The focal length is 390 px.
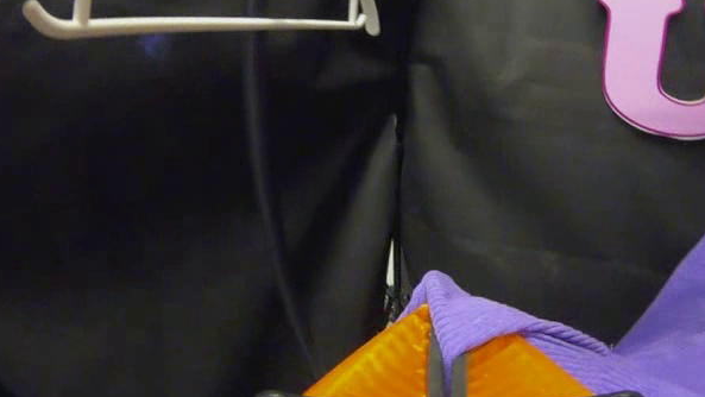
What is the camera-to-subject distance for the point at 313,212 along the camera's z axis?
0.610 meters

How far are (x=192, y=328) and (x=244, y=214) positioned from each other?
20.5 centimetres

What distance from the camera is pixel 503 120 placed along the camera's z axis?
23.46 inches

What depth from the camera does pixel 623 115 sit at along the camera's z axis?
1.576 feet

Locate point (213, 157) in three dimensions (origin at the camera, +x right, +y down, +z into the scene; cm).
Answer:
(-16.6, -4.7, 42.8)

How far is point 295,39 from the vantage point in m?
0.428

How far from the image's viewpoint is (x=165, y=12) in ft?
0.971

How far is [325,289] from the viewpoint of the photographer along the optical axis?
2.248ft

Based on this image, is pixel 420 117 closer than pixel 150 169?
No

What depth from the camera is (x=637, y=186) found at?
50.2 cm

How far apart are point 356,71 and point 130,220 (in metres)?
0.401

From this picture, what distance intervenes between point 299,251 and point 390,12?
0.459m

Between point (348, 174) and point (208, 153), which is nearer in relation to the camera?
point (208, 153)

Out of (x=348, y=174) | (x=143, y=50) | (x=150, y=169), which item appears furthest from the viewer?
(x=348, y=174)

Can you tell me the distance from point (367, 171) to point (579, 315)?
54.2 cm

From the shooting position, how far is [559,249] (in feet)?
2.054

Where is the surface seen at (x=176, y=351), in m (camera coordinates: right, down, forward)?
(-0.259, 0.249, 0.457)
